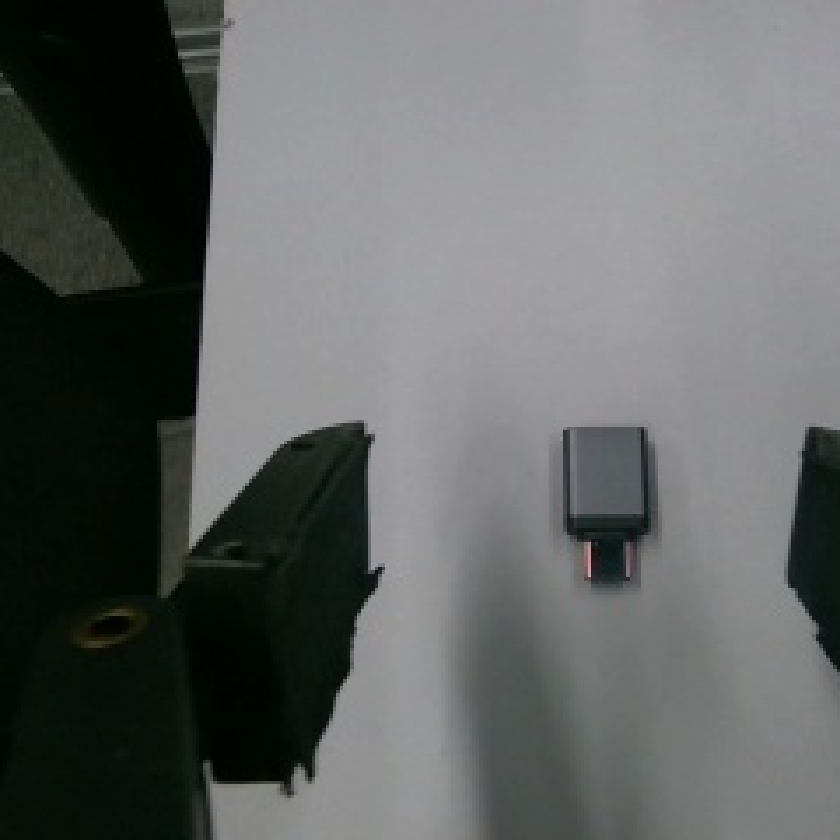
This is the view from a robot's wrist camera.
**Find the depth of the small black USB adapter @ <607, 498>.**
The small black USB adapter @ <607, 498> sits about 12.9 centimeters away.

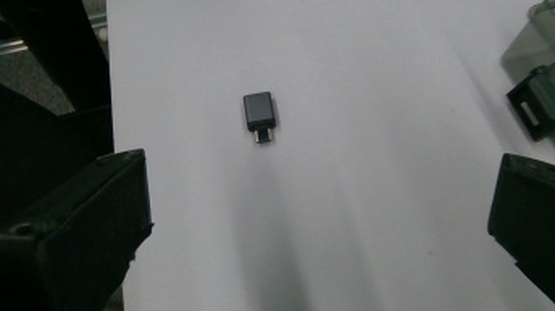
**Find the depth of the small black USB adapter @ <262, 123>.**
The small black USB adapter @ <262, 123> sits about 17.4 centimeters away.

